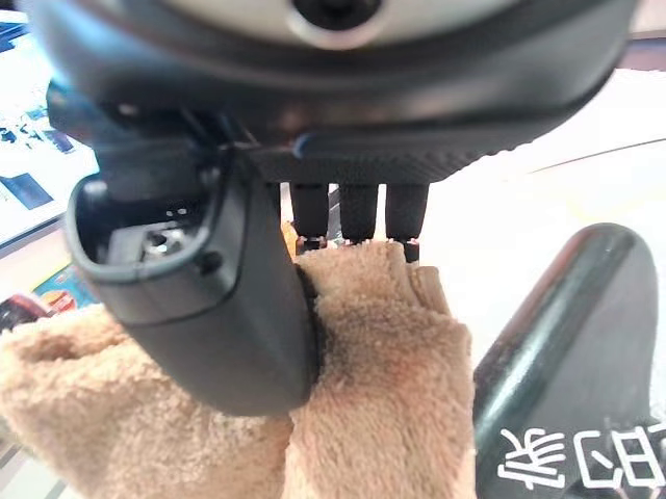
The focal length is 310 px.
Question: Find the depth of the surface at <141, 361>.
Options: 358 millimeters | 186 millimeters | 97 millimeters | 688 millimeters
Answer: 97 millimeters

Question: Find the depth of the surface at <195, 206>.
Options: 44 millimeters | 30 millimeters | 66 millimeters | 98 millimeters
Answer: 66 millimeters

Question: Find the depth of the surface at <536, 379>.
Options: 79 millimeters | 143 millimeters
Answer: 143 millimeters

Question: Find the depth of the surface at <153, 179>.
Options: 115 millimeters | 64 millimeters
Answer: 64 millimeters

